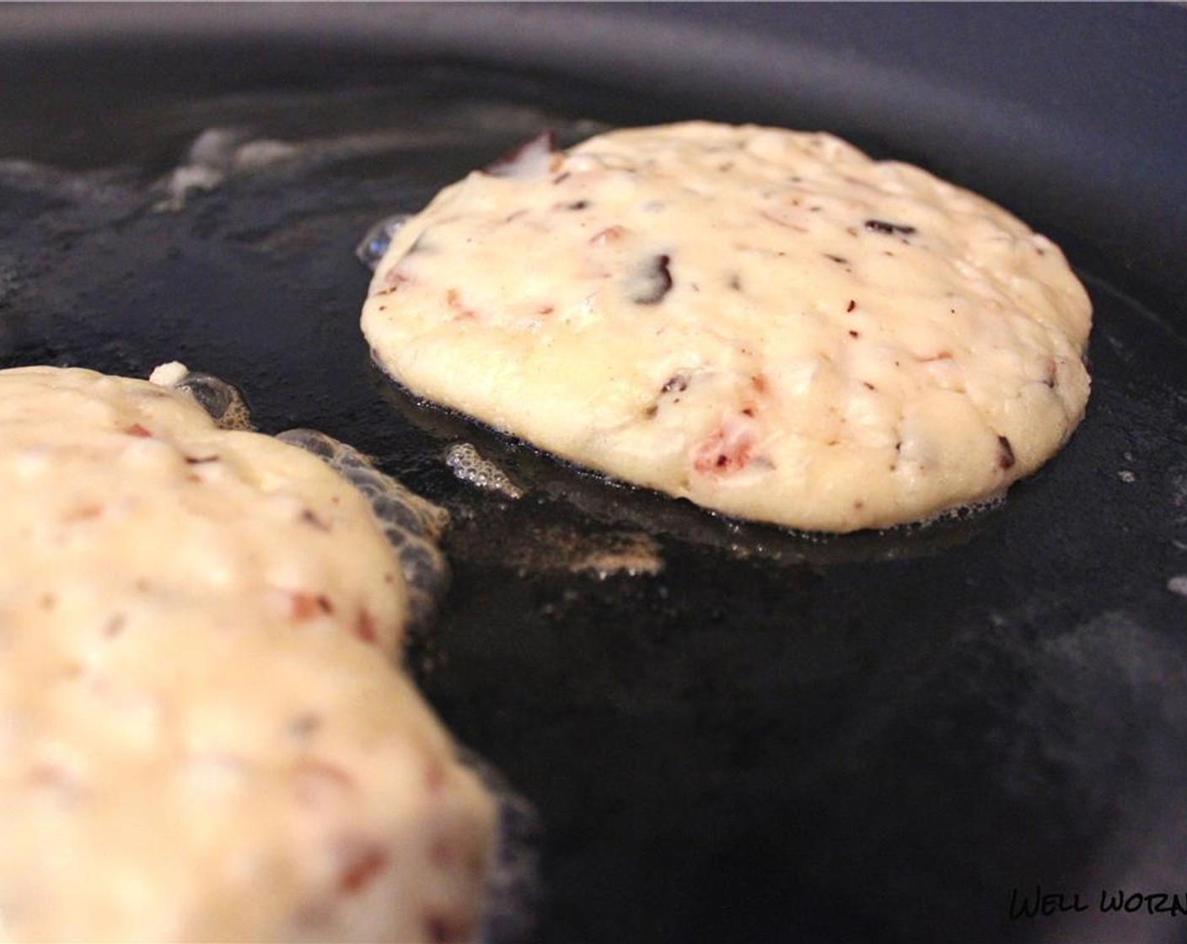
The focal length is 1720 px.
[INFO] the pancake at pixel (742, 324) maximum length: 9 cm.
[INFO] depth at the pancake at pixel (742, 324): 22 cm.
